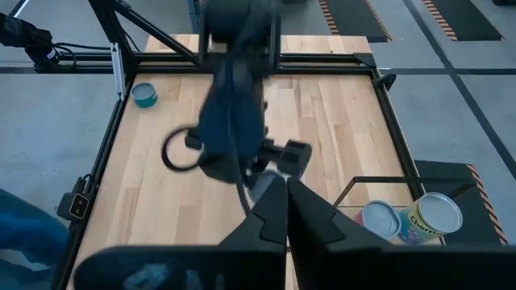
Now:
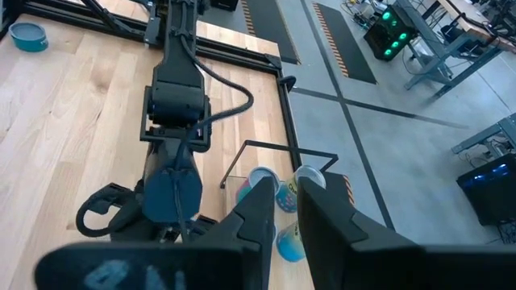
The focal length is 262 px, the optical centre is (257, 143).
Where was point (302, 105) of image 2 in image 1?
[400, 88]
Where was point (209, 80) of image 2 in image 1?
[298, 99]
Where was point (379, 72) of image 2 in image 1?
[504, 23]
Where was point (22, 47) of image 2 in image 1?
[140, 105]
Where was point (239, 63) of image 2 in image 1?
[327, 71]
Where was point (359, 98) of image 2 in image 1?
[478, 64]
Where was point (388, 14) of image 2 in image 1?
out of view
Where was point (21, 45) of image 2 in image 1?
[140, 104]
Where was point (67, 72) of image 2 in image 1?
[174, 119]
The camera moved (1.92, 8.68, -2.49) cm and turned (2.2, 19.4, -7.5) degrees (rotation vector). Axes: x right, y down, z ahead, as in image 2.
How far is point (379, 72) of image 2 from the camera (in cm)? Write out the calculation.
Same point in image 1: (504, 23)
Lens distortion: small
Without the rotation = (504, 23) rotated by (-2.2, -19.4, 7.5) degrees = (381, 79)
Disparity in y = 79 - 72 = 7 px, too small to triangulate
Depth ≈ 314.3 cm
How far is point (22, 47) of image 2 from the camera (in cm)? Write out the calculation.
Same point in image 1: (140, 105)
Lens distortion: small
Without the rotation = (140, 105) rotated by (-2.2, -19.4, 7.5) degrees = (18, 82)
Disparity in y = 82 - 47 = 35 px
Pixels from centre = 82 - 143 = -61 px
Depth = (focal length × move down - pixels from centre × move ahead) / disparity = (262 × 8.68 - (-61) × (-2.49)) / 35 = (2274.16 - 151.89) / 35 = 2122.27 / 35 = 60.6 cm
